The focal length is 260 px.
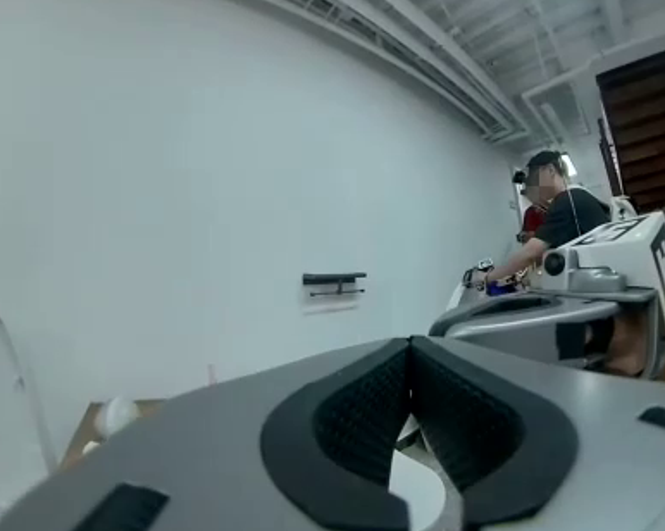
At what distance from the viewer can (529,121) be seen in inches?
79.68

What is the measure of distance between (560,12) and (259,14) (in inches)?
85.59

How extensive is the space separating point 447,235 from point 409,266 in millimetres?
495

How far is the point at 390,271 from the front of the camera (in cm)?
148.7

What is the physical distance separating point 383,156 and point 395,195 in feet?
0.89

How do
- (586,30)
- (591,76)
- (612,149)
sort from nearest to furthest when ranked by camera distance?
(586,30)
(591,76)
(612,149)

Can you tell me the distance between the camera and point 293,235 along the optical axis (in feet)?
4.00

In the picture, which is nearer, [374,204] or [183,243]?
[183,243]

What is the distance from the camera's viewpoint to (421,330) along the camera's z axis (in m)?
1.58

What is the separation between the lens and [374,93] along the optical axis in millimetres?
1530

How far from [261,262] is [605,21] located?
297.9 cm

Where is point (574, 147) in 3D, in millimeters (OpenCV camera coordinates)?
(3240, -1571, 2292)

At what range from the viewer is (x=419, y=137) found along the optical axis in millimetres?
1733

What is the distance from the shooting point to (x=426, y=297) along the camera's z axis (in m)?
1.63

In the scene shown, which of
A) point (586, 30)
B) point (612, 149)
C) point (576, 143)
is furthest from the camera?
point (576, 143)

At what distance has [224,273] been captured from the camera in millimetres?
1065

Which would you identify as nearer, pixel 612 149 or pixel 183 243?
pixel 183 243

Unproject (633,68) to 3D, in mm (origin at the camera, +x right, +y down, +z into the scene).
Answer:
(2537, -1715, 855)

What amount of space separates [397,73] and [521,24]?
112.2cm

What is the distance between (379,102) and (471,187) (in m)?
1.17

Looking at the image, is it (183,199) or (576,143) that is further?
(576,143)

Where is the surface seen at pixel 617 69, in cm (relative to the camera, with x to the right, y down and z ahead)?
(242.0, -171.6, 97.0)

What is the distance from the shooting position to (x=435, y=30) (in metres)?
1.16
